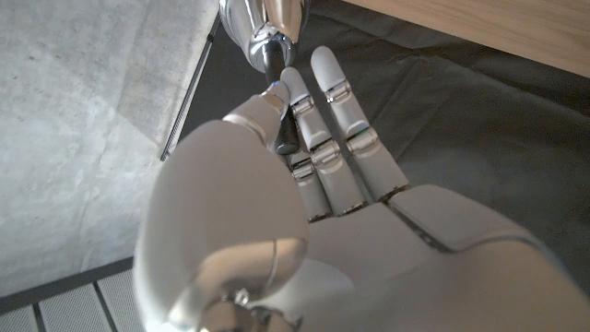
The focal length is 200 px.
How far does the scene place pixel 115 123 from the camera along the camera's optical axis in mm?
838

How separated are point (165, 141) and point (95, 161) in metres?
0.274

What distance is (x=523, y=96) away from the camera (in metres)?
0.417

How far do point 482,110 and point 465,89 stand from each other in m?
0.055

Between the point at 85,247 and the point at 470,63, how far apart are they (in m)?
1.611

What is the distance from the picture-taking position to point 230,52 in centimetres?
82.7

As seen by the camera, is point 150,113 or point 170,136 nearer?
point 150,113

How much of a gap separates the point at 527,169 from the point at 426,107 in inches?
8.47

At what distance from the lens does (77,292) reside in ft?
3.193

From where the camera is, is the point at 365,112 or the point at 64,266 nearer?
the point at 365,112

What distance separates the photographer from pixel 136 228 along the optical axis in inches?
45.90

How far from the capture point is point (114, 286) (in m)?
1.087

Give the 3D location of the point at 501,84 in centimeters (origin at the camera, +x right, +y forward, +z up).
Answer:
(44.5, 43.3, 16.9)

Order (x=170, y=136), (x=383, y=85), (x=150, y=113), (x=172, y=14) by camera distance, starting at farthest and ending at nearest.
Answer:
(x=170, y=136) → (x=150, y=113) → (x=172, y=14) → (x=383, y=85)

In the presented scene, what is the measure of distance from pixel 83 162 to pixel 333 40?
103.1 centimetres

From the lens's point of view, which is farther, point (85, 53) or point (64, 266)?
point (64, 266)

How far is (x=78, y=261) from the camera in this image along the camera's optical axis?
1.011m

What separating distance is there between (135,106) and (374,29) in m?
0.938

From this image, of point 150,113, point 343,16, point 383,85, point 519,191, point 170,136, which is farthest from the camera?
point 170,136

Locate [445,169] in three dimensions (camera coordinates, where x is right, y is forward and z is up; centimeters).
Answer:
(35.3, 46.7, 0.5)

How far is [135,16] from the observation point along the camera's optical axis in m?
0.724

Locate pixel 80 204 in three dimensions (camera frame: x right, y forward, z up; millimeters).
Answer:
(-908, 888, -130)

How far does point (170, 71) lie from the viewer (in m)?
0.889
